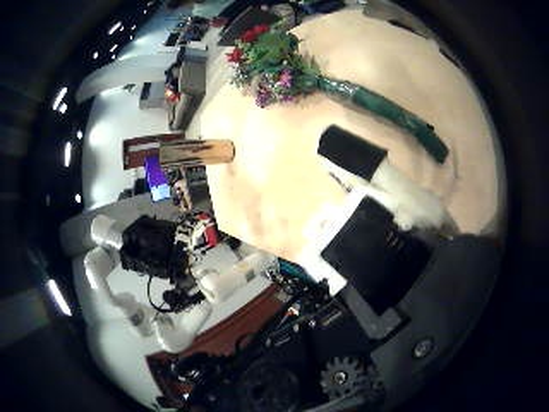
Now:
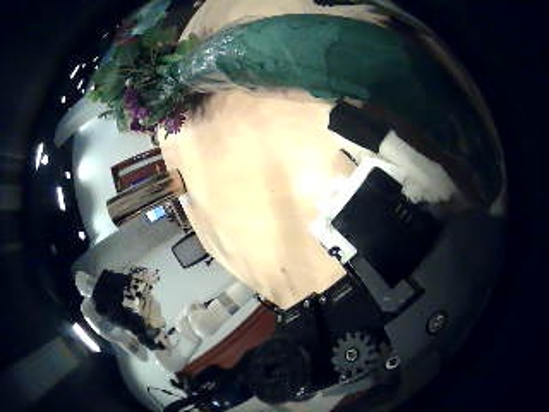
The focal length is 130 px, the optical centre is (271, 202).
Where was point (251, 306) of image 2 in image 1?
[239, 302]
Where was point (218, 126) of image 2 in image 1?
[311, 112]
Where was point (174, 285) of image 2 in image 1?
hidden
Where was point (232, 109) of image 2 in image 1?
[325, 106]
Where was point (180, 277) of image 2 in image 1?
hidden
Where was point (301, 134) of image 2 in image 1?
[360, 125]
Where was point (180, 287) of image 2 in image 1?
hidden
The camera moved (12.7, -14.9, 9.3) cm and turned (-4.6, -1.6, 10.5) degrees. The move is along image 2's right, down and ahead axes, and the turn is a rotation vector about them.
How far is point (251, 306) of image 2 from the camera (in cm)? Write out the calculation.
Same point in image 1: (239, 302)
Lens distortion: too large to triangulate
Depth ≈ 146.6 cm
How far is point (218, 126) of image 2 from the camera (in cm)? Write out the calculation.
Same point in image 1: (311, 112)
Lens distortion: too large to triangulate
Depth ≈ 14.7 cm
